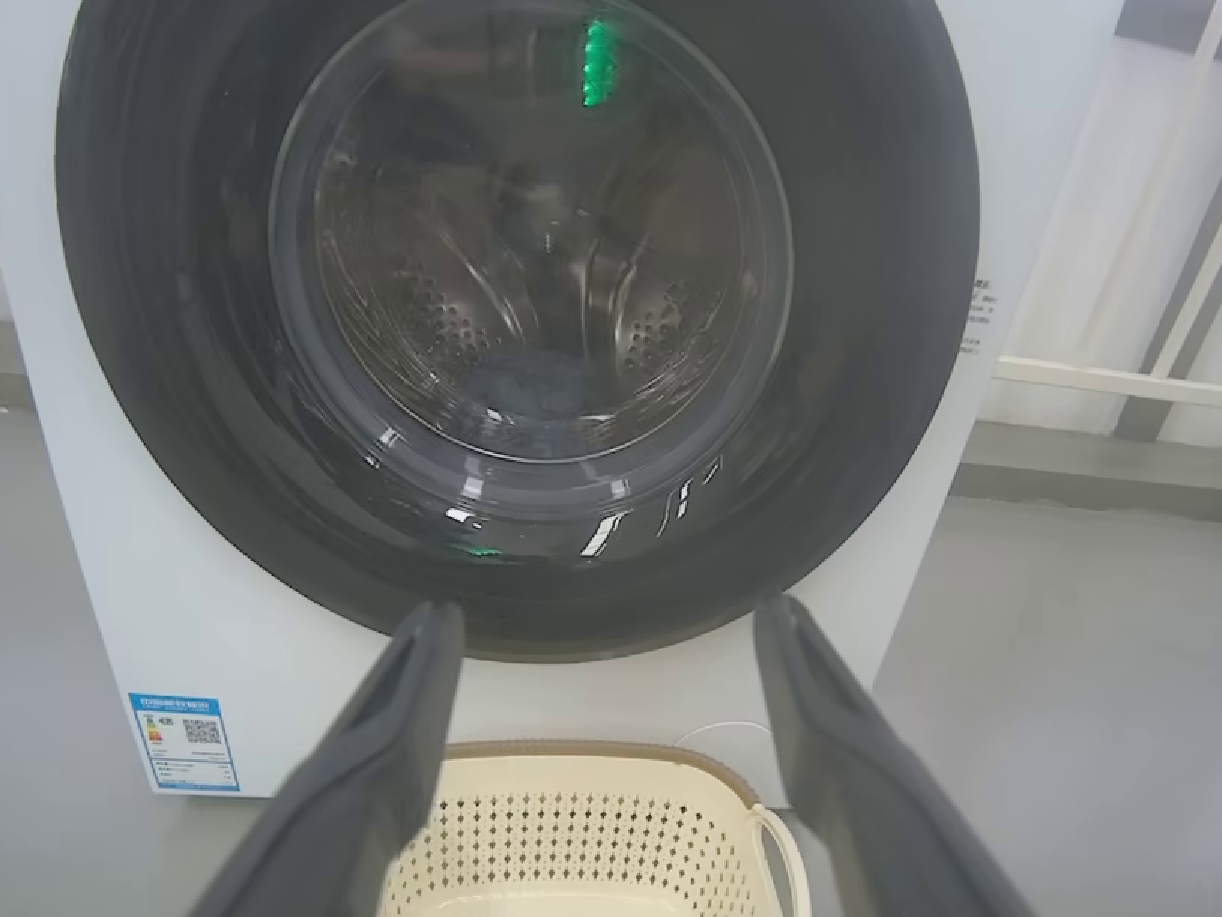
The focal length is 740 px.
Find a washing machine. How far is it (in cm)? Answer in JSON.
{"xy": [517, 253], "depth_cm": 43.2}
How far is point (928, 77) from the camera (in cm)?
32.8
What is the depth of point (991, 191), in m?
0.395
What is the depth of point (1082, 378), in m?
1.367
